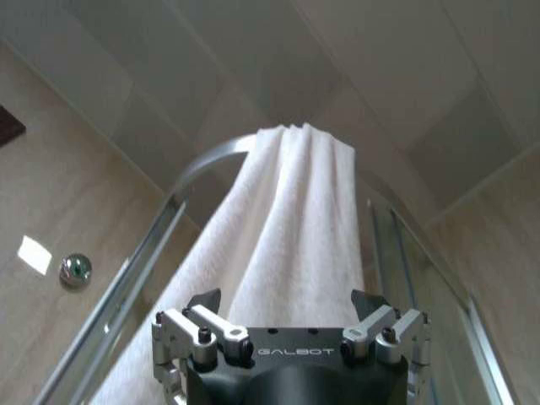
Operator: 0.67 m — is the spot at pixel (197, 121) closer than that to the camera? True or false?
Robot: False
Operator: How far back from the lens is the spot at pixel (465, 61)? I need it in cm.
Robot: 87.8 cm, roughly.
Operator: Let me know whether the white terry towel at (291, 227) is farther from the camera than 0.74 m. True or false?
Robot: False
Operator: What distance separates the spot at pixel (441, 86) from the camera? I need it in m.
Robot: Approximately 0.920 m.
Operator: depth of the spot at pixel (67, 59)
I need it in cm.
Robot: I'd say 111.1 cm.
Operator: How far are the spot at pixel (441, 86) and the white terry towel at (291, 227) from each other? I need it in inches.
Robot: It comes to 32.2 in.
